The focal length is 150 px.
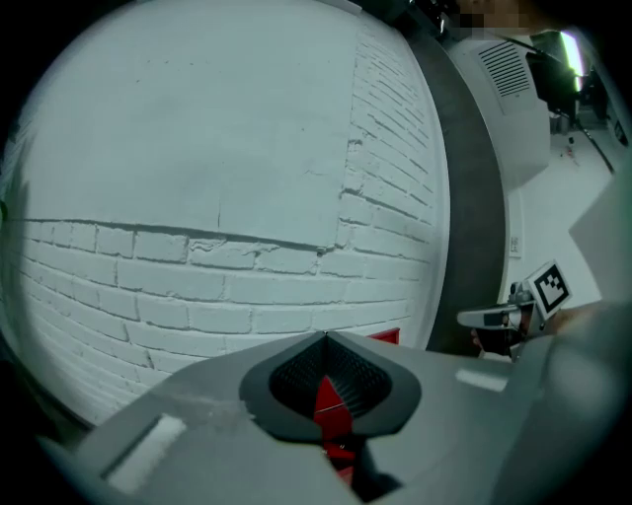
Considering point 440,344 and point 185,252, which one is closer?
point 185,252

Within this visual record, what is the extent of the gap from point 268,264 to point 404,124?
0.607 m

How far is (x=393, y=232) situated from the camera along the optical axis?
368mm

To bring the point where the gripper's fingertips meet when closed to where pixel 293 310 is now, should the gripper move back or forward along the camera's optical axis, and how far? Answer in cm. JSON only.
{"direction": "forward", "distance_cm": 17.6}

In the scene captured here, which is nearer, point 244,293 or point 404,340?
point 244,293

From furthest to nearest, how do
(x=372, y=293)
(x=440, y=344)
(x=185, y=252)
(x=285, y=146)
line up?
1. (x=440, y=344)
2. (x=372, y=293)
3. (x=285, y=146)
4. (x=185, y=252)

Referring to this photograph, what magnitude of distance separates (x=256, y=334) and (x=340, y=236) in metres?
0.264

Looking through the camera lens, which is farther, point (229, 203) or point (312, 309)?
point (312, 309)

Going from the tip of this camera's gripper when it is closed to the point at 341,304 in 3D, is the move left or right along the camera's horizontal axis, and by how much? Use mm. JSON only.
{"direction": "right", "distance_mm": 43}

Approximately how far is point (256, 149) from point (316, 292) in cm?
30.1

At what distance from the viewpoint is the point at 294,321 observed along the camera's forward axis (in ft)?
0.945

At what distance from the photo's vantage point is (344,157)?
0.293m

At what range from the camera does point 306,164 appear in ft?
0.868

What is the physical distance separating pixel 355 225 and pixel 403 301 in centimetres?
28.6

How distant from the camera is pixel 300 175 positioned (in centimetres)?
26.3

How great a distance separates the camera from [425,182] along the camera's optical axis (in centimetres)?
41.5

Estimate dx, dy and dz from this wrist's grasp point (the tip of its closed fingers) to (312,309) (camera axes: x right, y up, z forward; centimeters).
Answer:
(-2.1, -6.4, 19.1)

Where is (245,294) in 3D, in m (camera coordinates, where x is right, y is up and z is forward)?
(-0.132, -0.074, 0.250)

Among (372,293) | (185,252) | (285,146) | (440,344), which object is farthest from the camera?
(440,344)

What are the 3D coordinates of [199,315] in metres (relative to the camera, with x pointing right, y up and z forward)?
(-0.217, -0.113, 0.220)

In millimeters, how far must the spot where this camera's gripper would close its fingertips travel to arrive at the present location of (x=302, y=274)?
181

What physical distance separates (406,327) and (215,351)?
1.780 ft

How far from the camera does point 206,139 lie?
19.2 cm

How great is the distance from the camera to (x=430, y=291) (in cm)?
45.1

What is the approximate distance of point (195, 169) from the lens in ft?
0.634

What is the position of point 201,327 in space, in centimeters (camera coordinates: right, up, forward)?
(-21.9, -14.1, 22.1)

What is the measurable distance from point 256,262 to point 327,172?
226 mm
